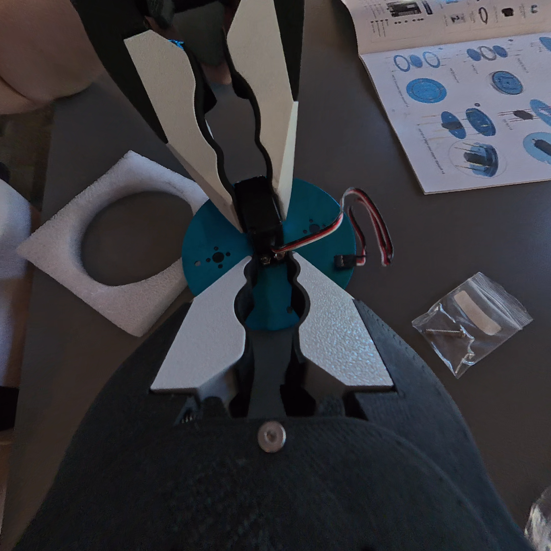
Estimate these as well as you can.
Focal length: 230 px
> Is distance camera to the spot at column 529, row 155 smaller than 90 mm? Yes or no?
No.
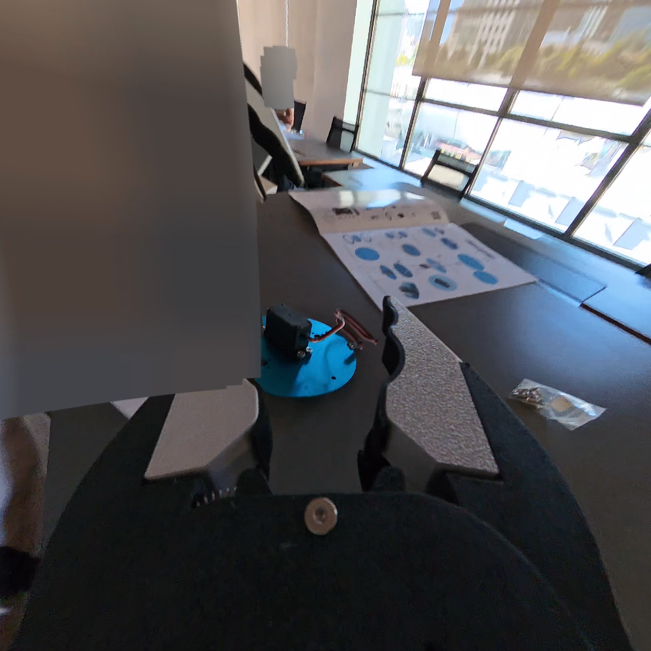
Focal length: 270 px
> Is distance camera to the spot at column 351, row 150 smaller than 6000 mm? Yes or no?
Yes.
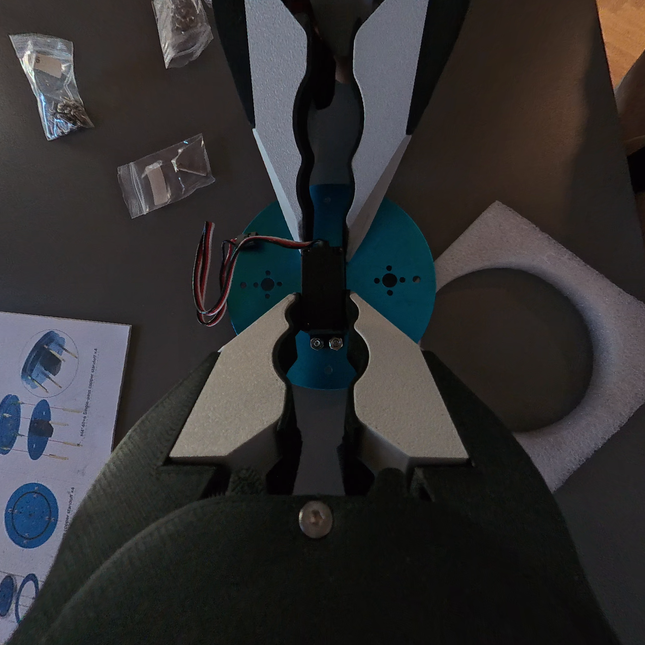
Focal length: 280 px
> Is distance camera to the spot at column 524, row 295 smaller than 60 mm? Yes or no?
No.
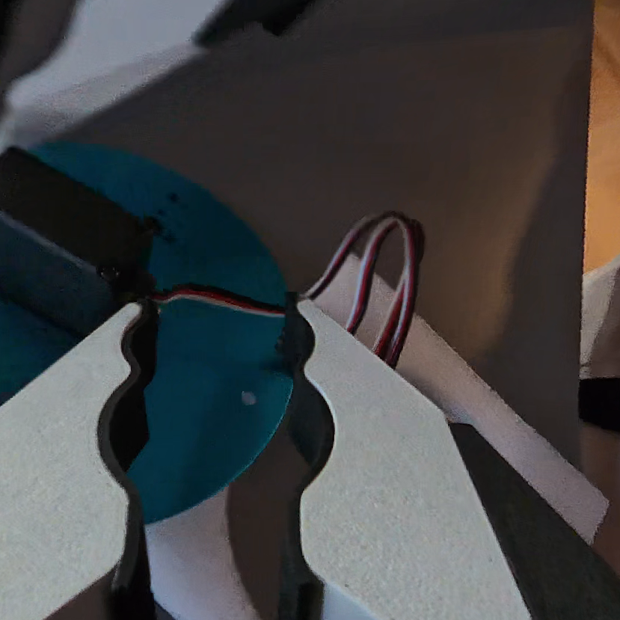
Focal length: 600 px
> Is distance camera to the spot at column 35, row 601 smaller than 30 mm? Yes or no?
No.
